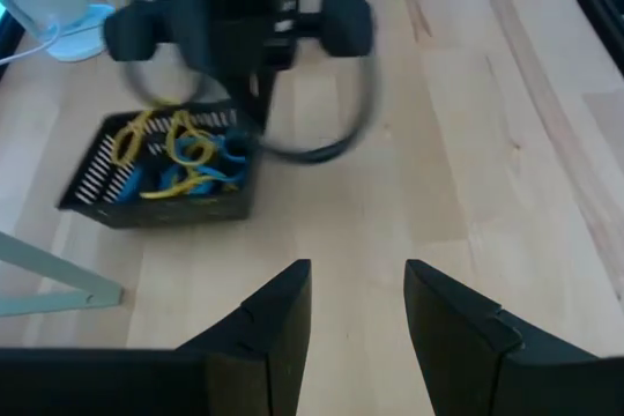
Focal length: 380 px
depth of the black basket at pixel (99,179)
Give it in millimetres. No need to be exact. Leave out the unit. 333
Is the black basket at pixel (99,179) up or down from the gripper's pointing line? down
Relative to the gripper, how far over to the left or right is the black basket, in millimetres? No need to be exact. left 210
